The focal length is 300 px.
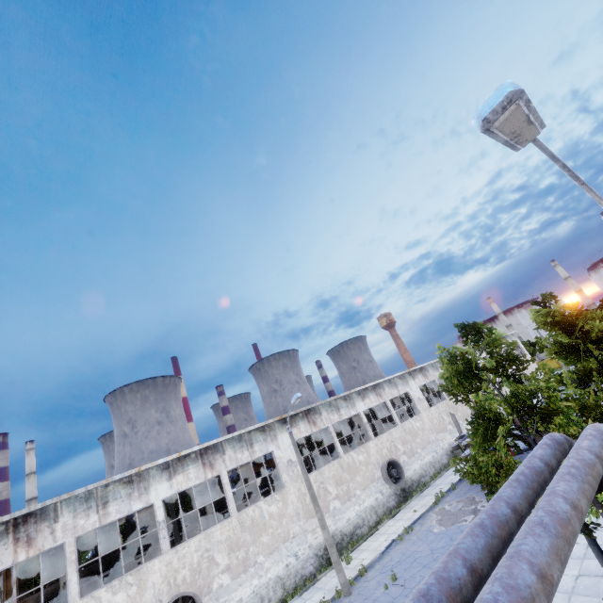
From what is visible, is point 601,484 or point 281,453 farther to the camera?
point 281,453

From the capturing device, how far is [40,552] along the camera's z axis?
47.7ft

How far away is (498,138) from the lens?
3.56 m

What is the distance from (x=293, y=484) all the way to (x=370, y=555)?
638 cm

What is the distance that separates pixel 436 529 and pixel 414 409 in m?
43.1

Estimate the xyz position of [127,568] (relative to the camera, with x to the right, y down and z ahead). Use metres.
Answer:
(-16.30, 25.04, 28.27)

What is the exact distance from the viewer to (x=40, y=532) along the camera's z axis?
1477 centimetres

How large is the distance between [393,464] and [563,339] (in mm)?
17100

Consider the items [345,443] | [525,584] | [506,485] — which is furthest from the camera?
[345,443]

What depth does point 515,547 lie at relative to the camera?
14.2ft

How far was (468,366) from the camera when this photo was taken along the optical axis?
1153 centimetres

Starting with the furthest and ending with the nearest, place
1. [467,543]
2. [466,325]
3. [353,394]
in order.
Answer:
[353,394] → [466,325] → [467,543]

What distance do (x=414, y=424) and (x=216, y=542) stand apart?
70.6 ft

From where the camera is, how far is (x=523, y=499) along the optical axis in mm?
6070

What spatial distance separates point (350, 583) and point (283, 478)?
280 inches

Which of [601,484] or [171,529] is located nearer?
[601,484]

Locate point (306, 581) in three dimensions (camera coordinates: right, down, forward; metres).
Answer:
(0.32, 17.52, 18.84)

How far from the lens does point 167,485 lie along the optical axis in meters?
18.3

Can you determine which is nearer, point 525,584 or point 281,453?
point 525,584

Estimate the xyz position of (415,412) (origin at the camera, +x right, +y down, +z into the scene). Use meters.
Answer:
(21.04, 20.34, 55.41)

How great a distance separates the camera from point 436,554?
16109mm

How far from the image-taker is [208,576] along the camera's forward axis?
1698cm

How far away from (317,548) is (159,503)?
11.0 metres
